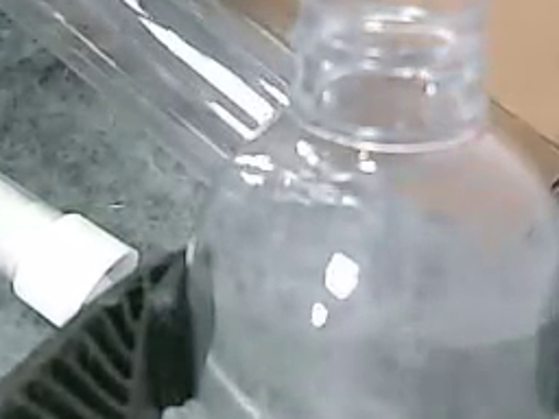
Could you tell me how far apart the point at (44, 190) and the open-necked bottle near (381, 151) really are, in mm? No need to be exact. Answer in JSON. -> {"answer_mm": 138}
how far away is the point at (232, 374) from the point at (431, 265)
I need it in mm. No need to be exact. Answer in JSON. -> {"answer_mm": 28}
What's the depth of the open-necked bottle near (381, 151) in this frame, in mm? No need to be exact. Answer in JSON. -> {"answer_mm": 122}
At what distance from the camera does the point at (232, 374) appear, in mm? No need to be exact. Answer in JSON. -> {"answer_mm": 124}
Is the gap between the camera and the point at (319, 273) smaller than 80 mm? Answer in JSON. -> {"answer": false}
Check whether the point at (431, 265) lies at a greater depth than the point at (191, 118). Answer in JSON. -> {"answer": false}
